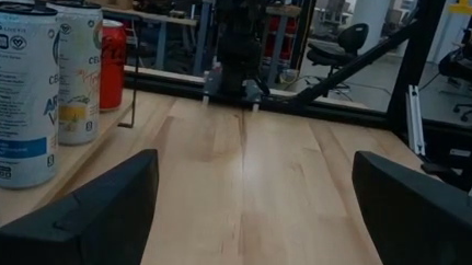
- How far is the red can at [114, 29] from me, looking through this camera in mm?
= 474
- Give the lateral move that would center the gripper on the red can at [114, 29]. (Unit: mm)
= 169 left
